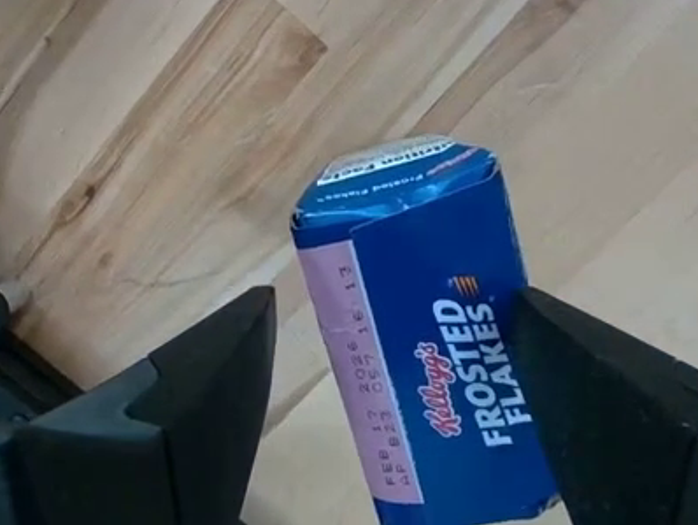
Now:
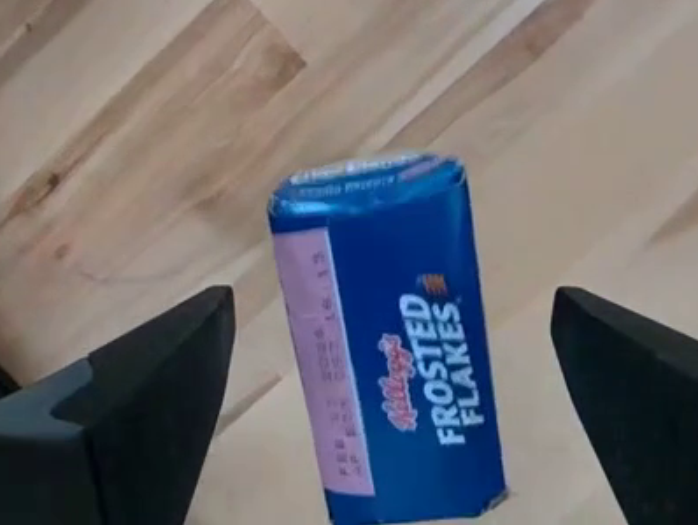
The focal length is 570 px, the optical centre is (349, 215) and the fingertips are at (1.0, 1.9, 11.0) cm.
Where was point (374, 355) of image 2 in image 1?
[411, 364]
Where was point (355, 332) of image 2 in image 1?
[389, 342]
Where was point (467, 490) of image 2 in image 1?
[517, 491]
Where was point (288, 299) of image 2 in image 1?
[318, 313]
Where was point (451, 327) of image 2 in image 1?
[486, 327]
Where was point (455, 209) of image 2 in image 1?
[487, 204]
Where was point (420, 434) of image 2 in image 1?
[465, 439]
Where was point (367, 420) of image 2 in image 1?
[409, 429]
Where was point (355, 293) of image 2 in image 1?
[386, 301]
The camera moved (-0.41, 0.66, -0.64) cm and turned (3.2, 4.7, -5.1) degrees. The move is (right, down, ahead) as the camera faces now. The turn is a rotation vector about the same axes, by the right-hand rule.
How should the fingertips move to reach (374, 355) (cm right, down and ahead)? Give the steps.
Match in image 1: (411, 364)
Lens distortion: small
Without the rotation = (411, 364) rotated by (-3.2, -4.7, 5.1) degrees = (350, 401)
Shift in y = 401 - 355 = 46 px
Pixels from centre = 401 - 215 = 186 px
Depth = (focal length × move down - pixels from centre × move ahead) / shift = (570 × 0.66 - 186 × (-0.64)) / 46 = (376.2 - (-119.04)) / 46 = 495.24 / 46 = 10.8 cm
Right of the camera = (x - centre x) × depth / focal length = (374 - 349) × 10.8 / 570 = 0.5 cm
Down from the camera = (y - centre y) × depth / focal length = (355 - 215) × 10.8 / 570 = 2.7 cm
From the fingertips = (right, down, depth) - fingertips = (0.5, 2.7, 10.8) - (1.0, 1.9, 11.0) = (-0.5, 0.8, -0.2) cm
Would the fingertips close on that exact spot? yes
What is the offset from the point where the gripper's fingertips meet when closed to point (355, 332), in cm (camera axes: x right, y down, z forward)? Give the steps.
Match in image 1: (389, 342)
Lens distortion: small
Without the rotation = (389, 342) rotated by (-3.2, -4.7, 5.1) degrees = (329, 377)
Shift in y = 377 - 332 = 45 px
Pixels from centre = 377 - 215 = 162 px
Depth = (focal length × move down - pixels from centre × move ahead) / shift = (570 × 0.66 - 162 × (-0.64)) / 45 = (376.2 - (-103.68)) / 45 = 479.88 / 45 = 10.7 cm
Right of the camera = (x - centre x) × depth / focal length = (355 - 349) × 10.7 / 570 = 0.1 cm
Down from the camera = (y - centre y) × depth / focal length = (332 - 215) × 10.7 / 570 = 2.2 cm
From the fingertips = (right, down, depth) - fingertips = (0.1, 2.2, 10.7) - (1.0, 1.9, 11.0) = (-0.9, 0.3, -0.3) cm
Would the fingertips close on that exact spot? yes
